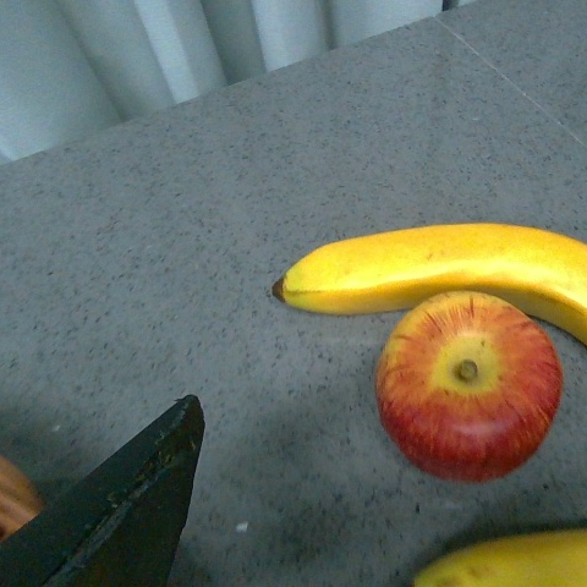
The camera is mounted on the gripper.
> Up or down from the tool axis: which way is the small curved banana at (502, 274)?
Down.
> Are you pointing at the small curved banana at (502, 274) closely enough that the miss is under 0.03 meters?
No.
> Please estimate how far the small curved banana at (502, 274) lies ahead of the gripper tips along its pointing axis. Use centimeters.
About 11.7 centimeters.
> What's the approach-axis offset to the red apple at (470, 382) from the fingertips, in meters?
About 0.050 meters.
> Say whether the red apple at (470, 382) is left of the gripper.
No.
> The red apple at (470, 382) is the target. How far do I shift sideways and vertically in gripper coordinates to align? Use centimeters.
Right by 3.0 centimeters, down by 3.6 centimeters.
